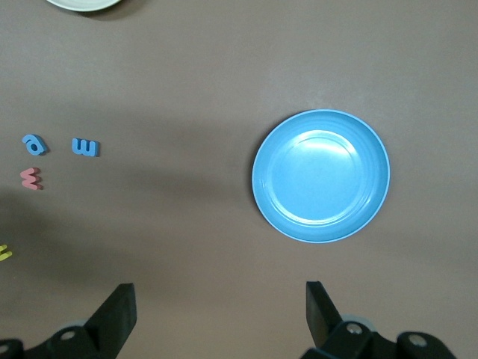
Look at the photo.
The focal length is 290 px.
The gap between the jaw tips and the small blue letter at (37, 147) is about 43.5 cm.
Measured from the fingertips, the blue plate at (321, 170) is 30.8 cm away.
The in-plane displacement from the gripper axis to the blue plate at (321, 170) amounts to 13.4 cm right and 4.4 cm up.
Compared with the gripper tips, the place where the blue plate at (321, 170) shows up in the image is higher.
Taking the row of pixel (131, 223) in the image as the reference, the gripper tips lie below it.
